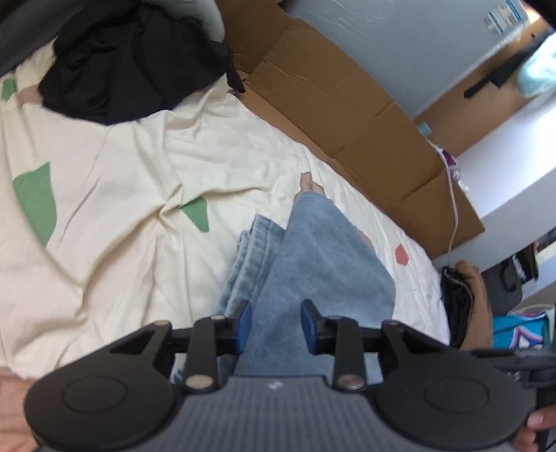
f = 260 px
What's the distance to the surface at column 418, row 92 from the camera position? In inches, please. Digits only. 19.0
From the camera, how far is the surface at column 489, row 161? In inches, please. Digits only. 23.6
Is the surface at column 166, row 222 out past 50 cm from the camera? no
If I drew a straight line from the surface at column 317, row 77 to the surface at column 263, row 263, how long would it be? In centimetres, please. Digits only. 49.8
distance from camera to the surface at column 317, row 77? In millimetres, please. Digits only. 502
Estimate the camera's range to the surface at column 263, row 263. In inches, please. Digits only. 9.1
